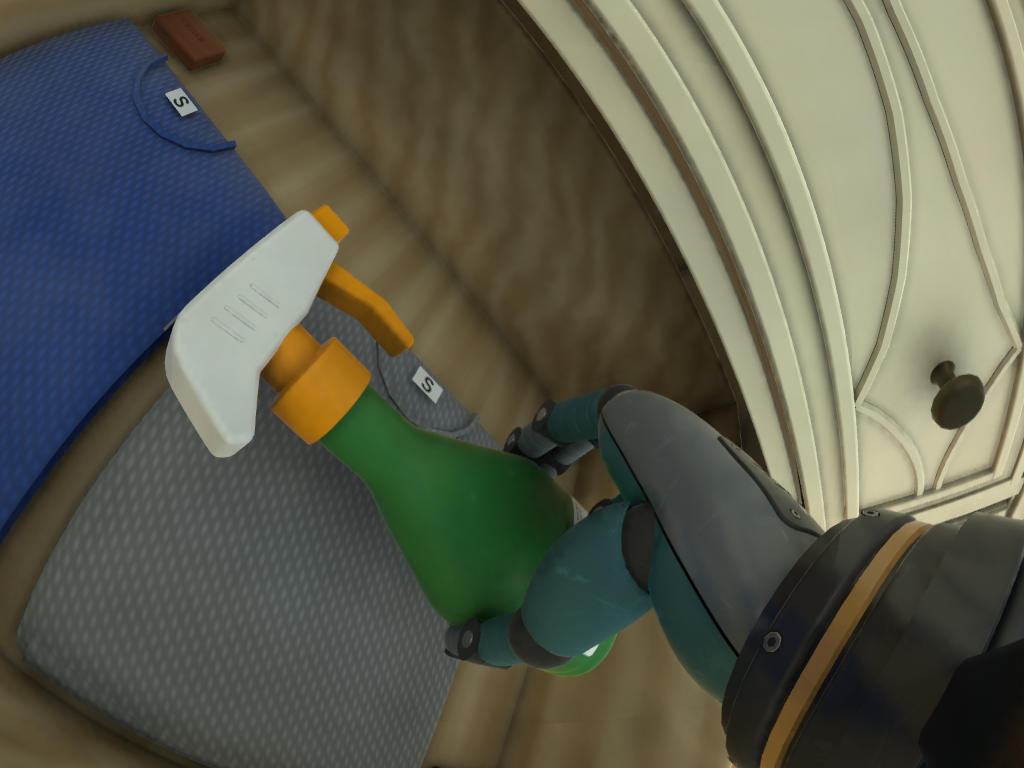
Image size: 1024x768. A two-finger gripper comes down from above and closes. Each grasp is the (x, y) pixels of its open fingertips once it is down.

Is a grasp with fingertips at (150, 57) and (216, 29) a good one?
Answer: Yes

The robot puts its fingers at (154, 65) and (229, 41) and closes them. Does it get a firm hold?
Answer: Yes

